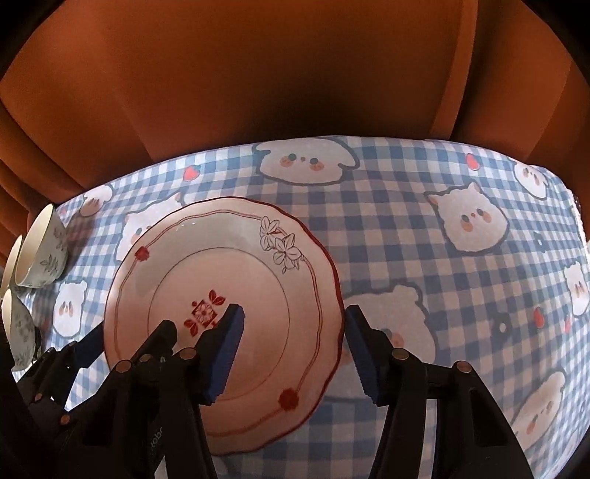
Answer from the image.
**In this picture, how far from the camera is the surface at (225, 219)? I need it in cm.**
16.1 cm from the camera.

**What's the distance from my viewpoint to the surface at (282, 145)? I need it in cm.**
22.8 cm or so.

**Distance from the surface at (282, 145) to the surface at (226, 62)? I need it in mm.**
I get 112 mm.

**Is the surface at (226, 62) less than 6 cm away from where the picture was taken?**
no

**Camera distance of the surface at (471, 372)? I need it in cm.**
Somewhere near 5.7 cm.

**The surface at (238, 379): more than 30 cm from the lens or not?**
no

